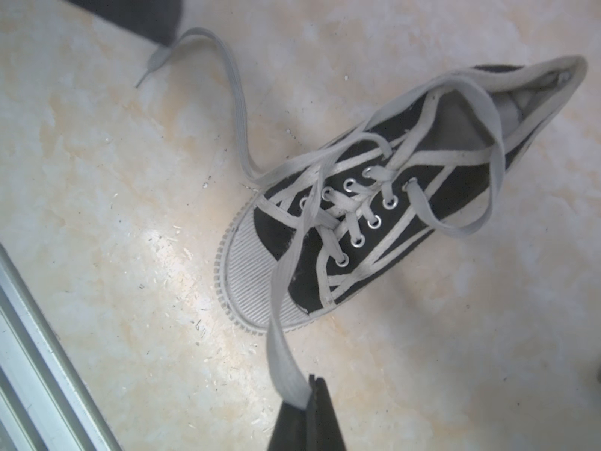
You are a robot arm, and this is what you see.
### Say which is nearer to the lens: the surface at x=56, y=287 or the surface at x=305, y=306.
The surface at x=305, y=306.

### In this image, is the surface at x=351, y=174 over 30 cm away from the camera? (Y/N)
N.

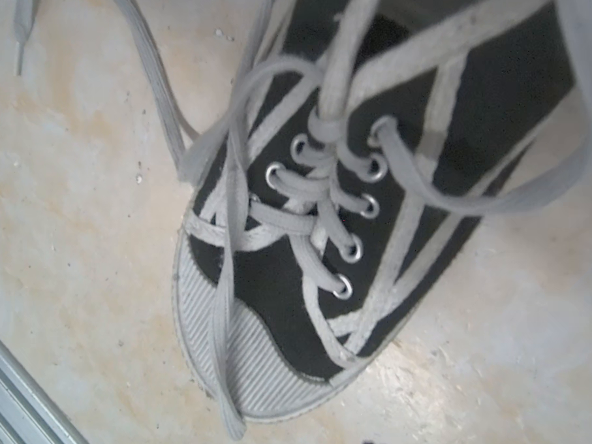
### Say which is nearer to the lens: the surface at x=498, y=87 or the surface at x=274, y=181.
The surface at x=498, y=87.

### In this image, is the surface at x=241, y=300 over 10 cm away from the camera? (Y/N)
Y.

